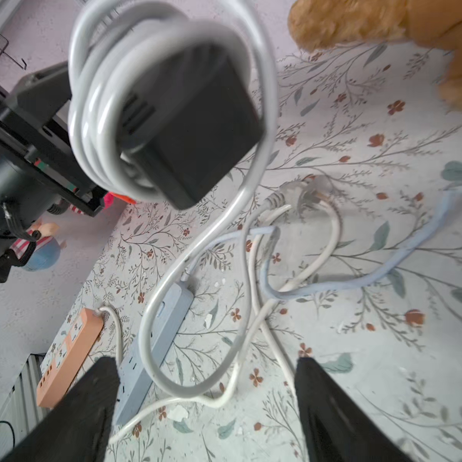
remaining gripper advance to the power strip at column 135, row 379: 0.146 meters.
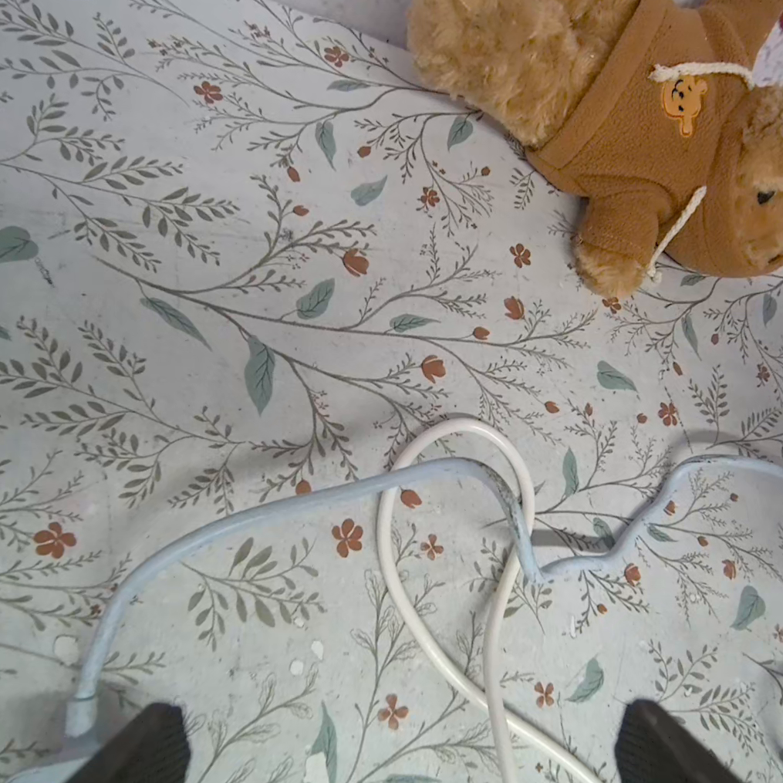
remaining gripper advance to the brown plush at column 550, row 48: 0.279 meters.
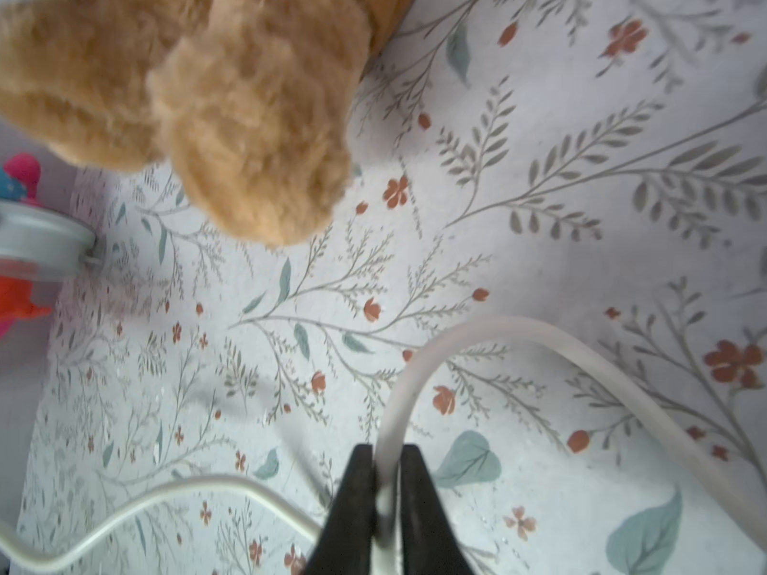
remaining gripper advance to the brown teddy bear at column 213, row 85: 0.034 meters.
